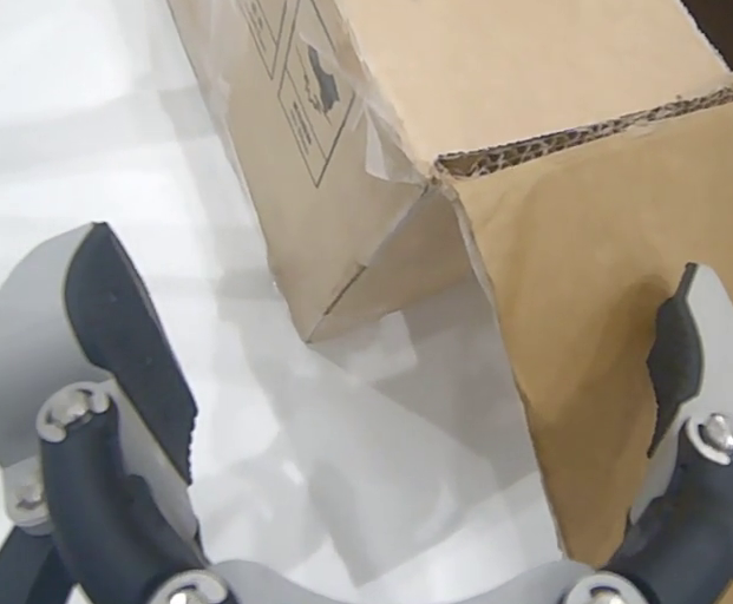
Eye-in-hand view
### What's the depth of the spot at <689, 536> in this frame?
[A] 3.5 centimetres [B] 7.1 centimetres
[B] 7.1 centimetres

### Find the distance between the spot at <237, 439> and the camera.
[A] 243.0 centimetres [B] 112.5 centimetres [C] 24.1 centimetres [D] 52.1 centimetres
[C] 24.1 centimetres

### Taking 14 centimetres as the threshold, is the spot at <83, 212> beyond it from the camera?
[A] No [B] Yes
[B] Yes

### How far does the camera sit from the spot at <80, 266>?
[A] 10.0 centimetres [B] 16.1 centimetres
[A] 10.0 centimetres

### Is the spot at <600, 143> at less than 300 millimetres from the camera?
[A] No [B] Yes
[B] Yes

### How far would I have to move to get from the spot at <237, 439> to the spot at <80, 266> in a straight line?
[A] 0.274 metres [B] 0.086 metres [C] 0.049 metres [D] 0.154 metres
[D] 0.154 metres

